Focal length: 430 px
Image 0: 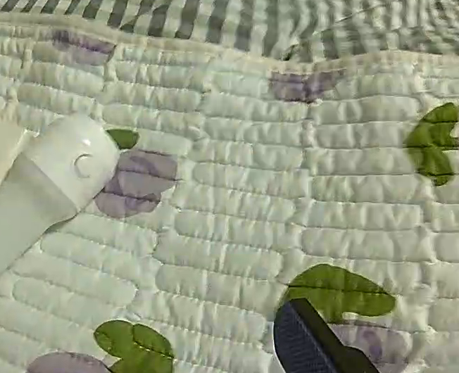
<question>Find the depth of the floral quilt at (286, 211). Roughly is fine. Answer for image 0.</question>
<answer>0.21 metres</answer>
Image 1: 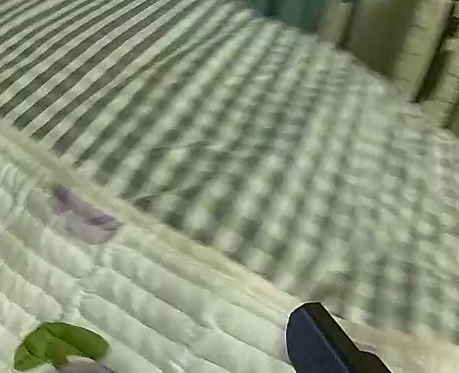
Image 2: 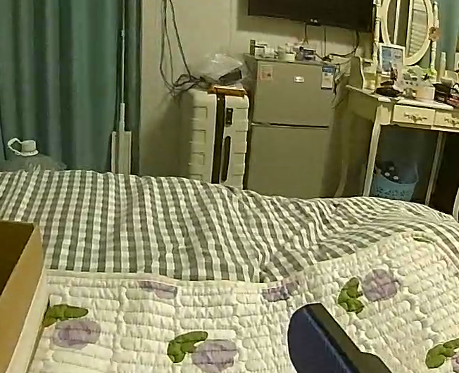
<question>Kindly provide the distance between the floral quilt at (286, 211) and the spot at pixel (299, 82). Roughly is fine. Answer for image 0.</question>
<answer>0.08 metres</answer>
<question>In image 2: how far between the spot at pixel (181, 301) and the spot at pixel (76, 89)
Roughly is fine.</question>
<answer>2.04 metres</answer>
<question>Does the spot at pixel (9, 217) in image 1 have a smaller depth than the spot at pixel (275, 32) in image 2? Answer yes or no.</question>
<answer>yes</answer>
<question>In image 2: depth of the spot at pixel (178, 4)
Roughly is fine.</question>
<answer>2.16 metres</answer>
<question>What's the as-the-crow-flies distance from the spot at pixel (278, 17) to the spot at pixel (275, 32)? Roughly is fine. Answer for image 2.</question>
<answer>0.09 metres</answer>
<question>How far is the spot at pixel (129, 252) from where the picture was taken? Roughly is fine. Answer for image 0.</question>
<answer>0.21 metres</answer>
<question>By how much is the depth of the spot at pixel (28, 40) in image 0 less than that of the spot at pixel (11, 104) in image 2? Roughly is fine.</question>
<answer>1.97 metres</answer>
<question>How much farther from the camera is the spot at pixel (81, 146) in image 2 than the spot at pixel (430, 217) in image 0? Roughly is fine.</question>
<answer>2.18 metres</answer>
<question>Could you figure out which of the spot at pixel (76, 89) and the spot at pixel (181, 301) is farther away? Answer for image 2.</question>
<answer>the spot at pixel (76, 89)</answer>
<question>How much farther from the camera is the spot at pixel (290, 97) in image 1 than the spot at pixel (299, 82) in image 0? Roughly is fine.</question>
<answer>0.07 metres</answer>
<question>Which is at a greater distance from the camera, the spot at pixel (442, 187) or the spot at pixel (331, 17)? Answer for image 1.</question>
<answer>the spot at pixel (331, 17)</answer>
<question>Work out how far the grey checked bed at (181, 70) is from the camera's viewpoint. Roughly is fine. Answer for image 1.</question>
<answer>0.32 metres</answer>
